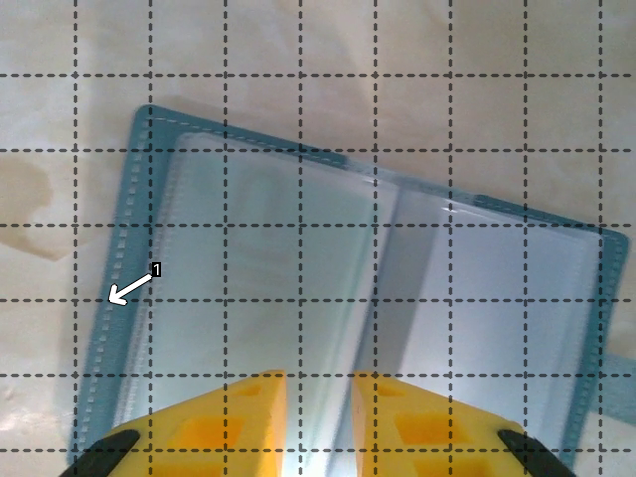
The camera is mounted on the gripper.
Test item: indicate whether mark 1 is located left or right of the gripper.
left
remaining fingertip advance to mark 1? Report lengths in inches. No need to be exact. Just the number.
1
